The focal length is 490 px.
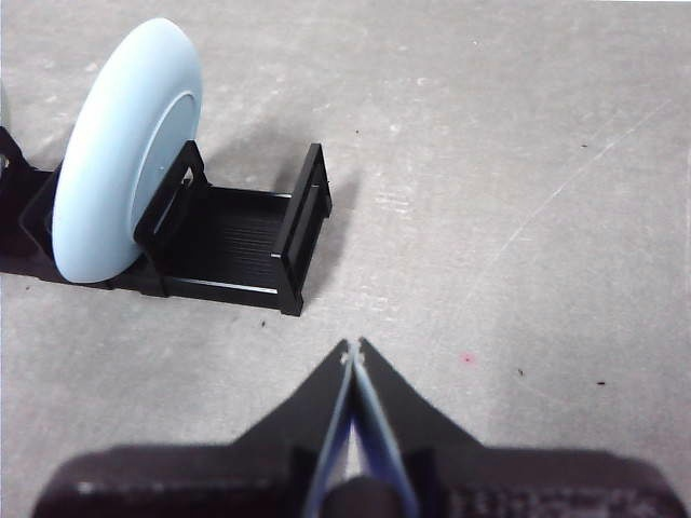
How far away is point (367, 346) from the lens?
0.411 feet

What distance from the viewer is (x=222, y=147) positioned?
0.522 metres

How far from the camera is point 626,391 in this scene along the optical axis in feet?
1.092

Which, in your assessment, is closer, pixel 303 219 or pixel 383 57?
pixel 303 219

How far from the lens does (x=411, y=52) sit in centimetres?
59.7

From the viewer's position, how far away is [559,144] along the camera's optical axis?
48.0 centimetres

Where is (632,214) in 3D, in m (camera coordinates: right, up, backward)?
(0.239, 0.037, -0.421)

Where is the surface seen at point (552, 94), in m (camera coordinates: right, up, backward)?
(0.213, 0.176, -0.527)

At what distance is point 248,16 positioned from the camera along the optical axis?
68.1cm

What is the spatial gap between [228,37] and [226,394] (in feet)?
1.639

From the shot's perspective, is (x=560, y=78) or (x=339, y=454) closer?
(x=339, y=454)

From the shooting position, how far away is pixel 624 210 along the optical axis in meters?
0.424

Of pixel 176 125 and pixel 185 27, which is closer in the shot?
pixel 176 125

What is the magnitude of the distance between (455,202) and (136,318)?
0.293 meters

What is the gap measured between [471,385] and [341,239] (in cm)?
16.8

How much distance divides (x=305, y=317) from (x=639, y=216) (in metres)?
0.297

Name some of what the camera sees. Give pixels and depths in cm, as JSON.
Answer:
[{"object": "blue plate", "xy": [125, 146], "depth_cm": 28.6}]

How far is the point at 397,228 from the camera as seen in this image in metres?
0.436
